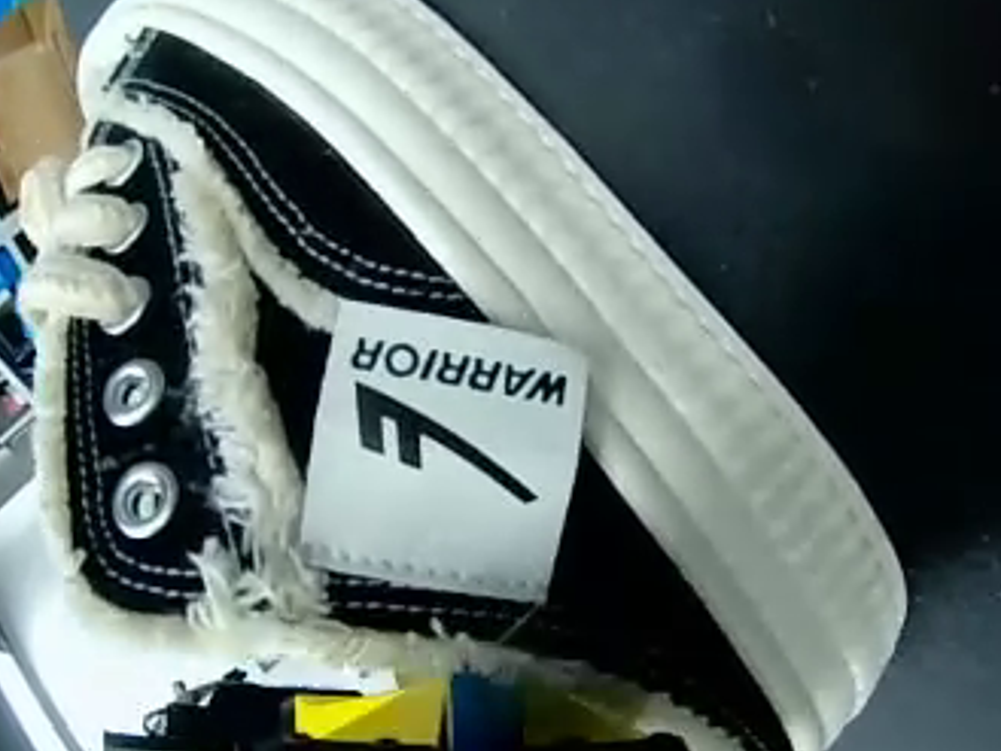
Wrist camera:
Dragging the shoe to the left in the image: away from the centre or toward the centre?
away from the centre
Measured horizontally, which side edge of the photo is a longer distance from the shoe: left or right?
right
